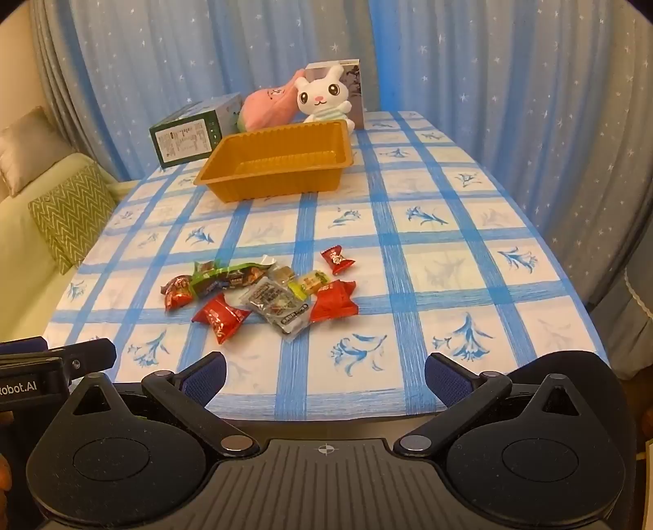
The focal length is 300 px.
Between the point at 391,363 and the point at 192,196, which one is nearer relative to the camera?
the point at 391,363

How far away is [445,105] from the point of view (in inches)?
31.17

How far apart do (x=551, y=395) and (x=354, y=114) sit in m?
0.78

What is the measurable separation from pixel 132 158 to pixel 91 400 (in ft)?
5.32

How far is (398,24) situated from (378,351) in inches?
36.96

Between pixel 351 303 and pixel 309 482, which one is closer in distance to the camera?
pixel 309 482

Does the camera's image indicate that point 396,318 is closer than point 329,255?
Yes

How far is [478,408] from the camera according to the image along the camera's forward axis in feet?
0.22

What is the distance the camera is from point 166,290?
0.37m

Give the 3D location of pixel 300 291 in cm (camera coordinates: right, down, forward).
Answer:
(-2.9, 1.1, 35.3)

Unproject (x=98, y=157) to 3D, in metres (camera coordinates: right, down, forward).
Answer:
(-1.216, -0.663, 1.194)

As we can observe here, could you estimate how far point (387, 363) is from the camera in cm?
28.1

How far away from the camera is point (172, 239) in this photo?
1.559 feet

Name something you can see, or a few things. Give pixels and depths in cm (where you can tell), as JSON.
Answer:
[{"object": "red packet", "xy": [220, 316], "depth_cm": 31.1}, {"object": "green box", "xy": [185, 137], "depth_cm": 66.9}, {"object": "white rabbit plush", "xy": [322, 97], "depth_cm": 60.6}, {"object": "clear grey packet", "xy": [277, 306]}, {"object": "zigzag cushion", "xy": [71, 214], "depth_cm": 95.3}, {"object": "long green packet", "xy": [228, 277], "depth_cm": 35.8}]

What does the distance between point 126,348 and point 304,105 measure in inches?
24.63

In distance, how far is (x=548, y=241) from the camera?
1064 mm

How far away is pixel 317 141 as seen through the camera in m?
0.60

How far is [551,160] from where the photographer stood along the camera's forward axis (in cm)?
80.0
